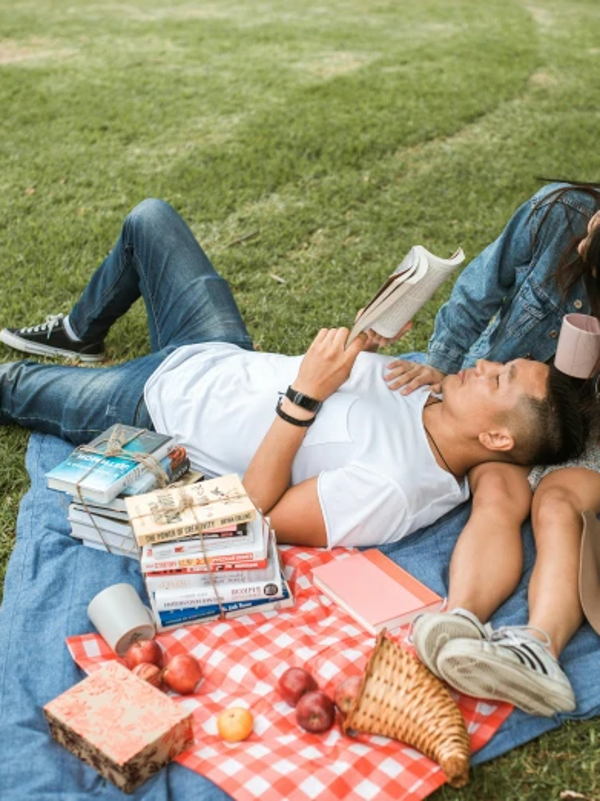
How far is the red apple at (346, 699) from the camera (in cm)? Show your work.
Edges: (354, 675), (342, 717)
Actual span: about 13.7 cm
Span in the image = sqrt((354 - 342)^2 + (717 - 675)^2) = 44 px
Focal length: about 860 px
Depth = focal length * actual span / span in the image = 860 * 13.7 / 44 = 267.8 cm
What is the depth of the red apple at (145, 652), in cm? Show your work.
Edges: (122, 658), (162, 658)
Actual span: about 13.0 cm
Span in the image = 162 - 122 = 40 px
Depth = focal length * actual span / span in the image = 860 * 13.0 / 40 = 279.5 cm
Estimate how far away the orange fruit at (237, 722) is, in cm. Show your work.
Edges: (216, 723), (254, 723)
Actual span: about 11.3 cm
Span in the image = 254 - 216 = 38 px
Depth = focal length * actual span / span in the image = 860 * 11.3 / 38 = 255.7 cm
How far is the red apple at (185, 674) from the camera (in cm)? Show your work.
Edges: (183, 653), (183, 695)
Actual span: about 13.4 cm
Span in the image = 695 - 653 = 42 px
Depth = focal length * actual span / span in the image = 860 * 13.4 / 42 = 274.4 cm
